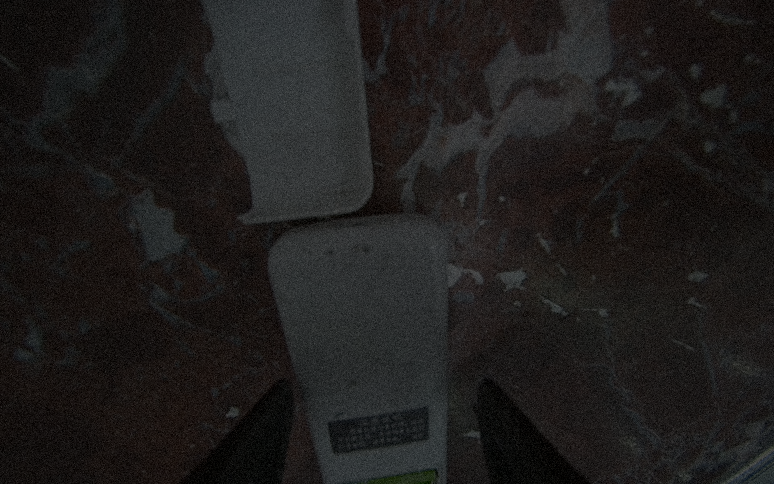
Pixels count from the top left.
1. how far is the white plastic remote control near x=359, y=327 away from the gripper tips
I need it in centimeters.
2.9
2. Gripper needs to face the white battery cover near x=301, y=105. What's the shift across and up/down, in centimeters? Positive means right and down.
-2.2, -8.5
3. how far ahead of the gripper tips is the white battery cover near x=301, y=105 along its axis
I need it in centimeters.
2.2
